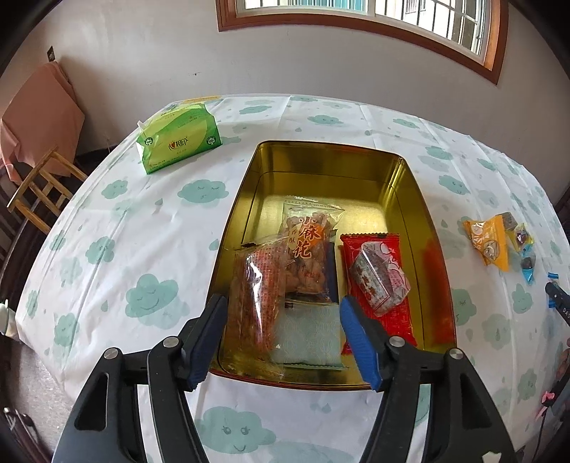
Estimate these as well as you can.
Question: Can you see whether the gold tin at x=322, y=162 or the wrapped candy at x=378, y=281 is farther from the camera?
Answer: The gold tin.

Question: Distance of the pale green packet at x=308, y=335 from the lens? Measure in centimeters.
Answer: ~14.8 centimeters.

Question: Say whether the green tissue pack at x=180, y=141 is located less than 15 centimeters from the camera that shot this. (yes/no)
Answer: No.

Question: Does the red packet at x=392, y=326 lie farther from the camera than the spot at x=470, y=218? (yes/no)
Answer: No.

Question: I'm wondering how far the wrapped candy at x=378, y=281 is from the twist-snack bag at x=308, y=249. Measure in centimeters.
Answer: ~5.7 centimeters.

